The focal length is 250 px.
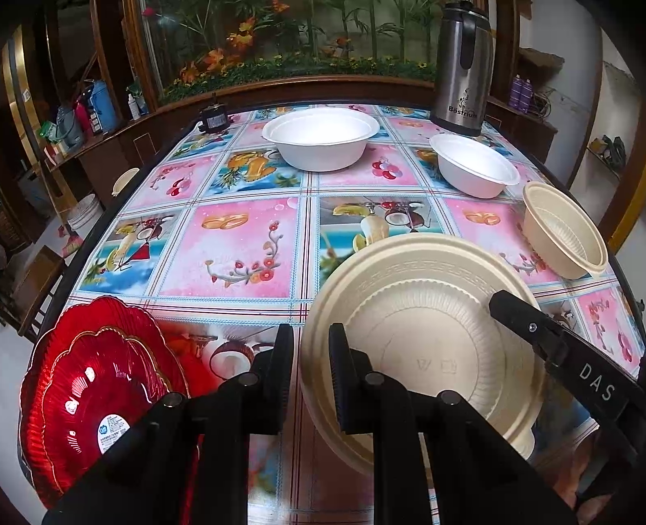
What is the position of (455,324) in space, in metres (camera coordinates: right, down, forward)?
(0.091, 0.041, 0.151)

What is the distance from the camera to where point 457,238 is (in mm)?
147

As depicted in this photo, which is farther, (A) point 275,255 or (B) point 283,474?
(A) point 275,255

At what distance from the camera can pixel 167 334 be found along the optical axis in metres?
0.167

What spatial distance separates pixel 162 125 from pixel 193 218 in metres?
1.299

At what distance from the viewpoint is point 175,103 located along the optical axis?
3.191 feet

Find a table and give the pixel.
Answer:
(240, 251)

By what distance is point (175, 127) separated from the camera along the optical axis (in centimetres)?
107.4

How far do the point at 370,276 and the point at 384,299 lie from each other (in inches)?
0.86

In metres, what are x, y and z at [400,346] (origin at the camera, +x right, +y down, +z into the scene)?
(0.049, 0.053, 0.148)

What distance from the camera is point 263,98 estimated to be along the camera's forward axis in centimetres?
102.7

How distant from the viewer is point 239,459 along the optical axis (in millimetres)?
43

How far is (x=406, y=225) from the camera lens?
9.36 inches

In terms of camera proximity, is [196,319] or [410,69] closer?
[196,319]

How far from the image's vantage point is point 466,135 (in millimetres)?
424

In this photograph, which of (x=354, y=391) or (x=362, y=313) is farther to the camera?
(x=362, y=313)

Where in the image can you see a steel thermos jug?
[461,71]

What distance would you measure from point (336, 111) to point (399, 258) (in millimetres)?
286

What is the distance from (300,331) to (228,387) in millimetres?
101
